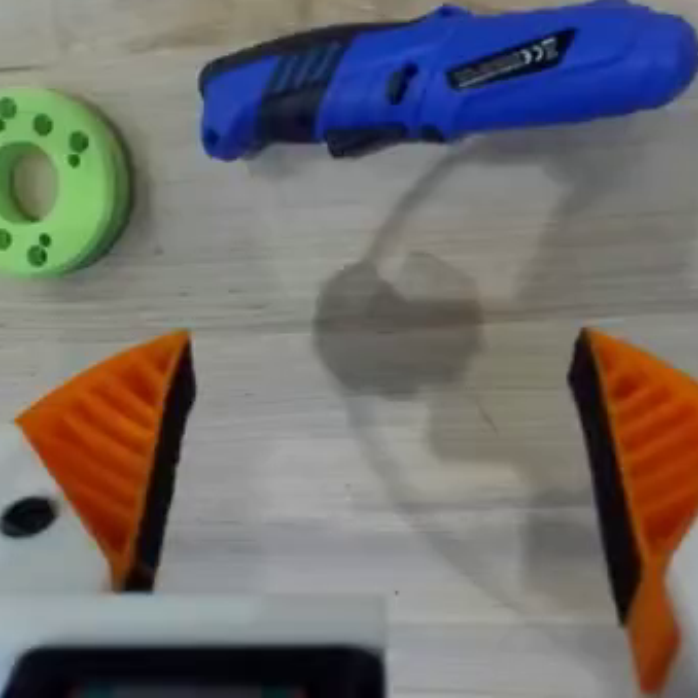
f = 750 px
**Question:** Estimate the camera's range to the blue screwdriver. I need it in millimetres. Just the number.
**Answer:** 291

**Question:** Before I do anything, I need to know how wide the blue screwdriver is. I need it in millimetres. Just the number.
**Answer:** 50

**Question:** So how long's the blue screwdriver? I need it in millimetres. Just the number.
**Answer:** 195

